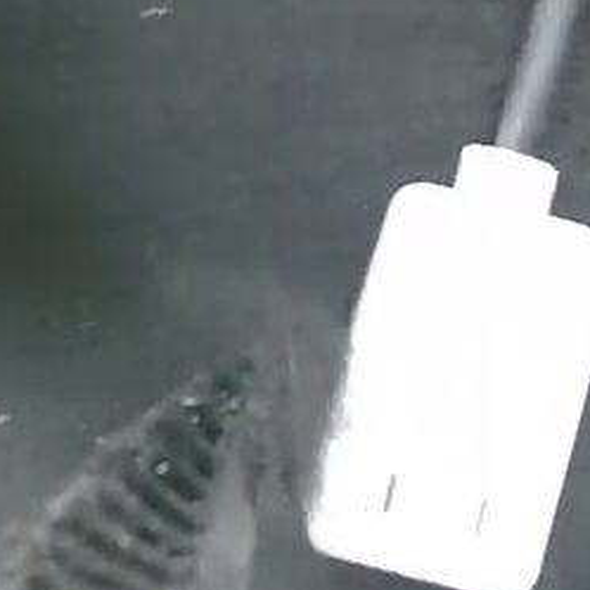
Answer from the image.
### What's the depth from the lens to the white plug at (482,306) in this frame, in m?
0.136 m

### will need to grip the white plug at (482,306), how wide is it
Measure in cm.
3.1 cm

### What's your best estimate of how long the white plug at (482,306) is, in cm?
5.6 cm

